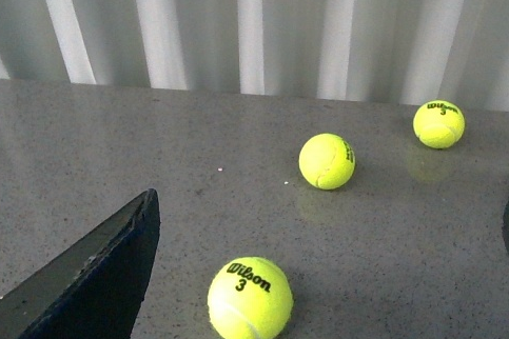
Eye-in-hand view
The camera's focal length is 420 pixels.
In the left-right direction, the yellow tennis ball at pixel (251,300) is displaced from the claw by 3.8 centimeters left.
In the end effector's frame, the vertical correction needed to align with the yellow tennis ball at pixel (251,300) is 21.3 centimeters down.
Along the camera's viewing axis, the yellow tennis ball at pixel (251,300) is 32.3 centimeters out.
